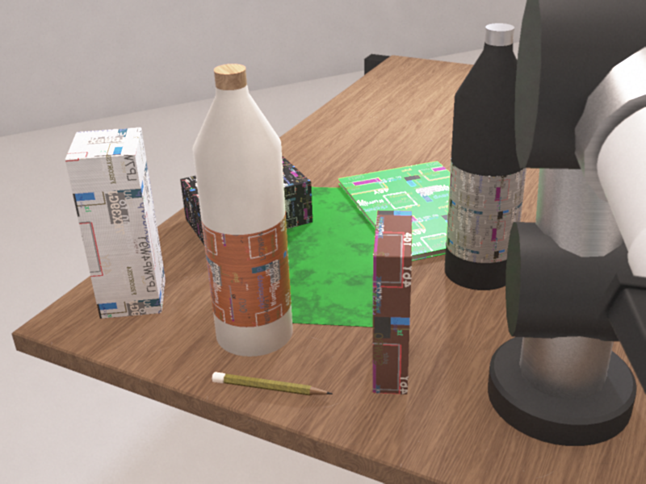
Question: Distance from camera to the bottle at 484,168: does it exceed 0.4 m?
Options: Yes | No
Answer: Yes

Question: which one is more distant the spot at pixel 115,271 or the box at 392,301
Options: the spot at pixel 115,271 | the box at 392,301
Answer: the spot at pixel 115,271

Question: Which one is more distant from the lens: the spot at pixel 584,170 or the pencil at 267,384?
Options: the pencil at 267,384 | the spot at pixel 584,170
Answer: the pencil at 267,384

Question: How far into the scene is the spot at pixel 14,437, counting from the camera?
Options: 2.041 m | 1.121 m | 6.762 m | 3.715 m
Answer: 2.041 m

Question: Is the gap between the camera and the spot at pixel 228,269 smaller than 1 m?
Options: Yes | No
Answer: Yes

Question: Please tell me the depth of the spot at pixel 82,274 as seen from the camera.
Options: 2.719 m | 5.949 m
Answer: 2.719 m

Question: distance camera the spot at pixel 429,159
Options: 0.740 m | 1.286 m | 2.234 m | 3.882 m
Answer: 1.286 m

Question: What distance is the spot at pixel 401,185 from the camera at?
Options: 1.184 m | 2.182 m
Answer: 1.184 m

